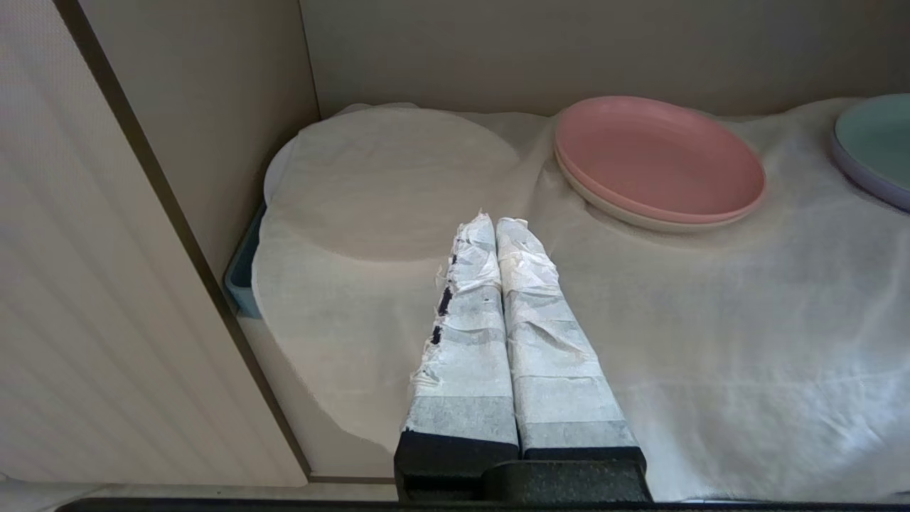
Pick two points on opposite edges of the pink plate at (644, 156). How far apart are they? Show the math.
Physical size ≈ 19.6 cm
Edges: (555, 131), (763, 190)
Size in the image = √((763 − 555)² + (190 − 131)²) = 216 px
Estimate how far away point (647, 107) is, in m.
0.52
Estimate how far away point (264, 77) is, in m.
0.46
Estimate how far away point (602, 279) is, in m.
0.38
